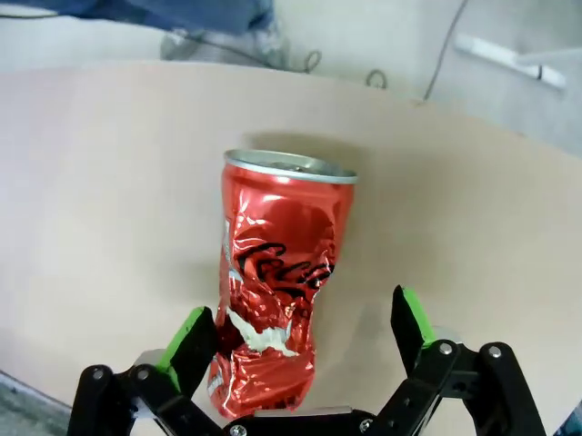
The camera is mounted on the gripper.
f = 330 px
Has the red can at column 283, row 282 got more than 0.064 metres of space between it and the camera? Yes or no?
yes

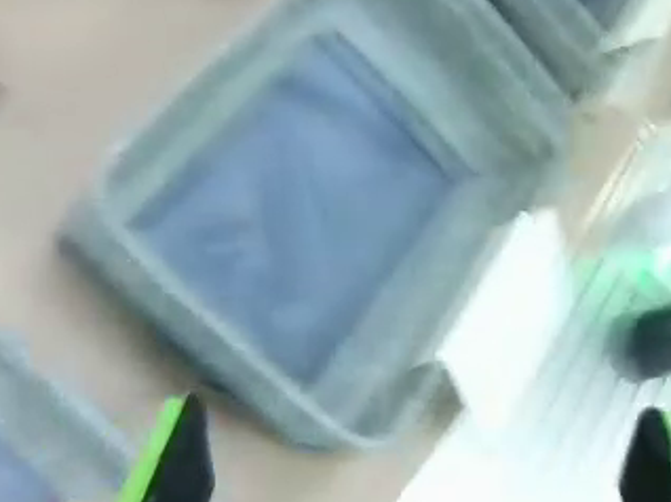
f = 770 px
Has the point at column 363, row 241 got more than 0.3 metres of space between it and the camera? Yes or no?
yes

